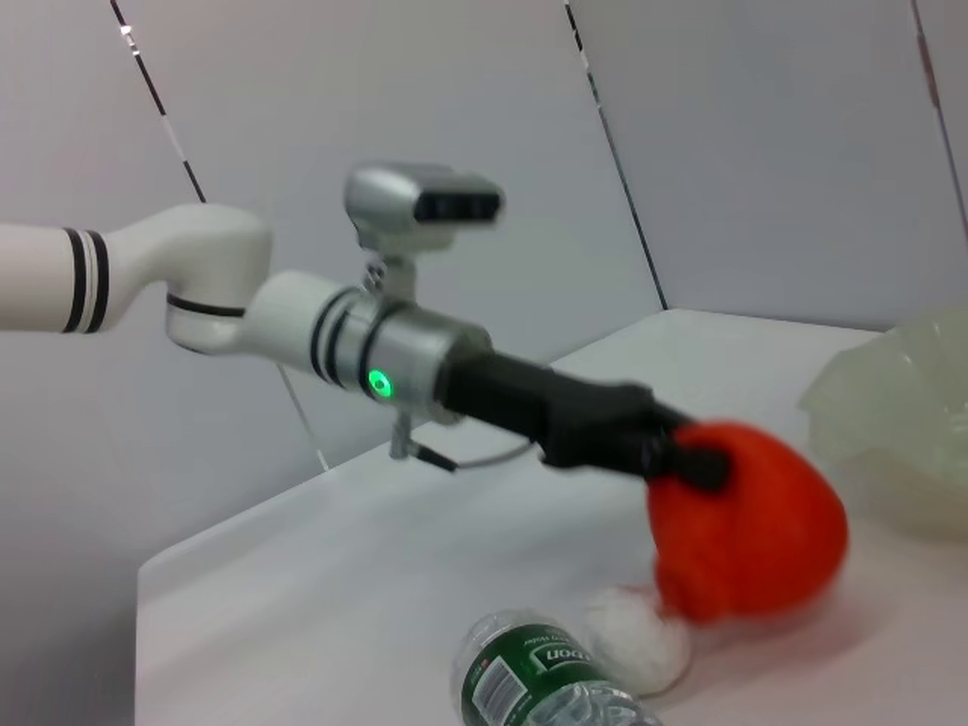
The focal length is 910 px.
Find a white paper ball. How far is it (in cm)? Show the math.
Position in the image: (643, 649)
Opposite edges: (596, 597), (677, 678)
Span in the image = √((677 - 596)² + (678 - 597)²) = 115 px
True span ≈ 5.1 cm
Depth = focal length · true span / span in the image = 910 · 5.1 / 115 = 40.4 cm
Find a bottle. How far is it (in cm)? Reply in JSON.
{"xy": [522, 672], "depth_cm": 36.3}
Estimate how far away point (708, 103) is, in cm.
79.4
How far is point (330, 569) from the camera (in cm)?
67.3
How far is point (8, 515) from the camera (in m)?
0.808
